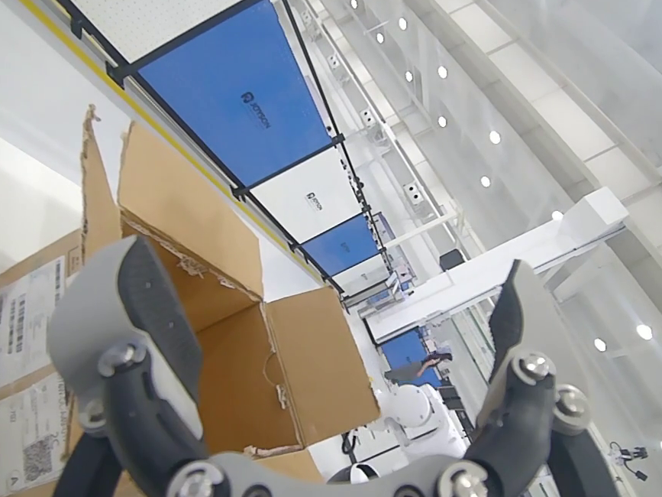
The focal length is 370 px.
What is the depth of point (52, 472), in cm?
24.9
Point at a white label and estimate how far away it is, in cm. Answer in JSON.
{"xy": [29, 423], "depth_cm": 27.1}
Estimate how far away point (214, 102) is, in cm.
255.2
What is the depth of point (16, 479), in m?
0.256
